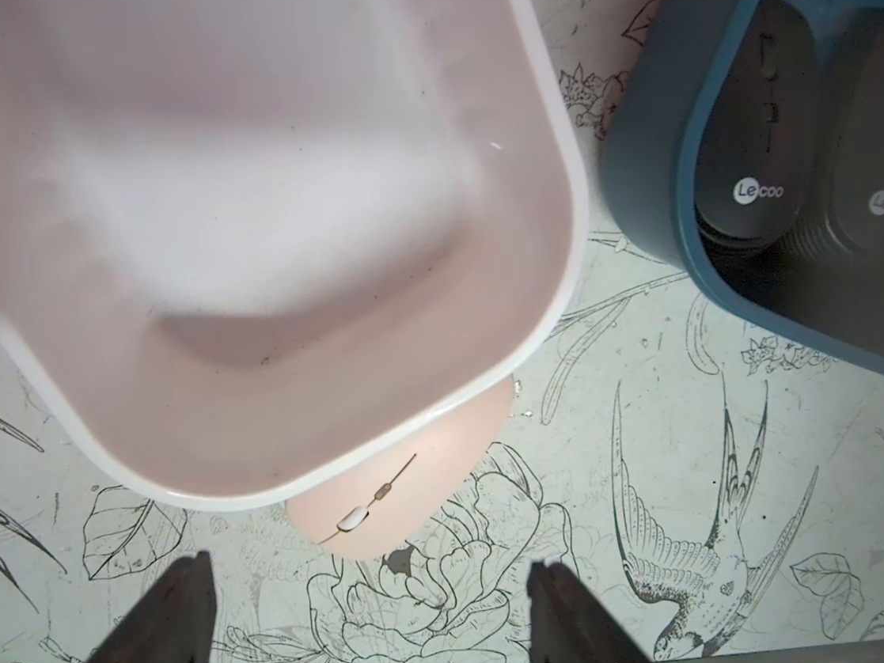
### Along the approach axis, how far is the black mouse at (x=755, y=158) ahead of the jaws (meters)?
0.135 m.

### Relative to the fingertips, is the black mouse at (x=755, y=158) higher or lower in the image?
Higher.

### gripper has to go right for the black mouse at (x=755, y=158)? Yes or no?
Yes.

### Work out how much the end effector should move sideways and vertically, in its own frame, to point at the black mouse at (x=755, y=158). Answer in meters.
0.141 m to the right; 0.040 m up.

